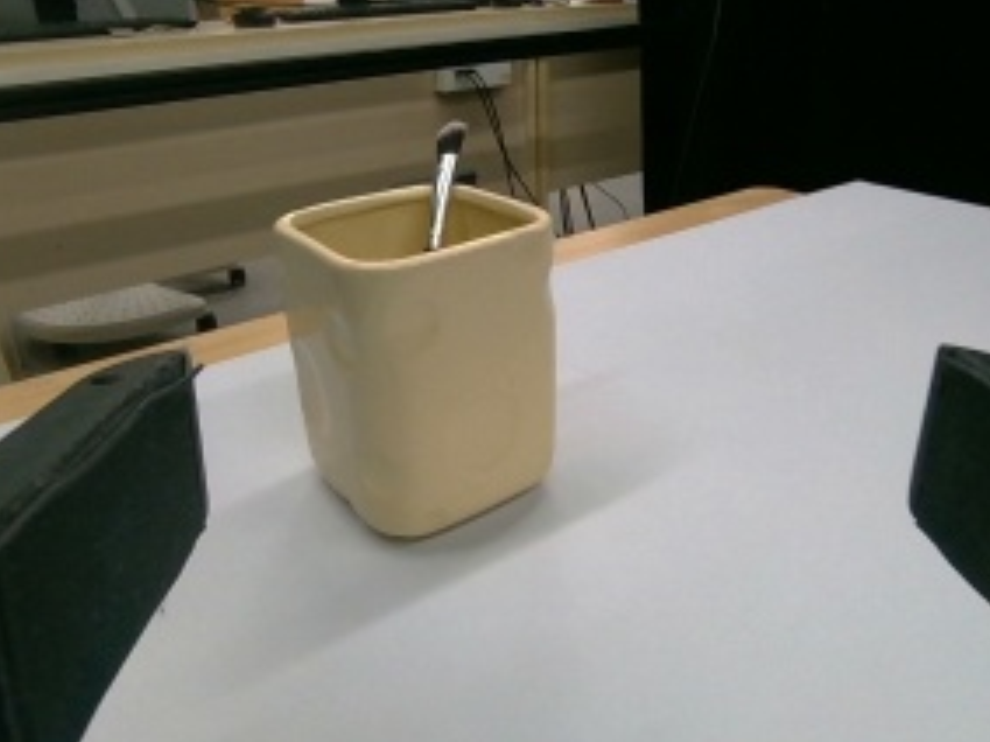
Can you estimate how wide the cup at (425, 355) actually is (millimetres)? 95 mm wide.
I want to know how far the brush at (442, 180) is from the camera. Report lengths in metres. Maybe 0.304 m.
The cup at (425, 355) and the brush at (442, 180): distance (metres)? Around 0.090 m, point to point.
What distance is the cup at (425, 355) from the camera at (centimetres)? That's 24.5 cm.
